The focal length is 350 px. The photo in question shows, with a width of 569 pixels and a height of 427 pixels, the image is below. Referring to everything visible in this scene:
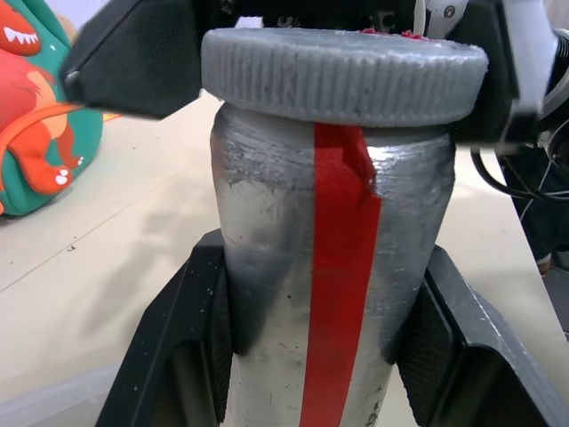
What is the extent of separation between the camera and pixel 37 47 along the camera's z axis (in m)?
0.334

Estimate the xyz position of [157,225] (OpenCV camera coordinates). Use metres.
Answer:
(-0.127, 0.011, 0.351)

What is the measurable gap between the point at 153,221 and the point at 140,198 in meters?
0.053

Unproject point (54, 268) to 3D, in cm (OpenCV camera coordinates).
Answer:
(-19.6, 4.6, 29.5)

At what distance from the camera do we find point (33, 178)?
0.304 m

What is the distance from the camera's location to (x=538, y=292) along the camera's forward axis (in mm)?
287

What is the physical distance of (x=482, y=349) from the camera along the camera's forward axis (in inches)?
2.25

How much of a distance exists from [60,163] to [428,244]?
368 mm

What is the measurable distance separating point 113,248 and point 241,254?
0.295m

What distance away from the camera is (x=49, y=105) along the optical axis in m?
0.330

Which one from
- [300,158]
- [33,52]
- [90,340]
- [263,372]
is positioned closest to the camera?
[300,158]

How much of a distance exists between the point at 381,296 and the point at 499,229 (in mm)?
364

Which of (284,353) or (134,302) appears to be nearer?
(284,353)

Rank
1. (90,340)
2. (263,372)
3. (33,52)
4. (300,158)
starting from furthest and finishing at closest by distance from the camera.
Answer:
1. (33,52)
2. (90,340)
3. (263,372)
4. (300,158)

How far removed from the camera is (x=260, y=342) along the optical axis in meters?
0.072

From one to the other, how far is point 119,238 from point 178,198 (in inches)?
3.29

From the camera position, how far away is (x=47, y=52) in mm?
344

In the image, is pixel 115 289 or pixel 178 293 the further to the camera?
pixel 115 289

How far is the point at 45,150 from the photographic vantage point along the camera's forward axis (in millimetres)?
318

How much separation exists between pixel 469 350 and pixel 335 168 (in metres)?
0.037

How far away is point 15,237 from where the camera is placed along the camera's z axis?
0.331 metres

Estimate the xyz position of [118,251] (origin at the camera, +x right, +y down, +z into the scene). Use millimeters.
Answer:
(-151, 33, 317)
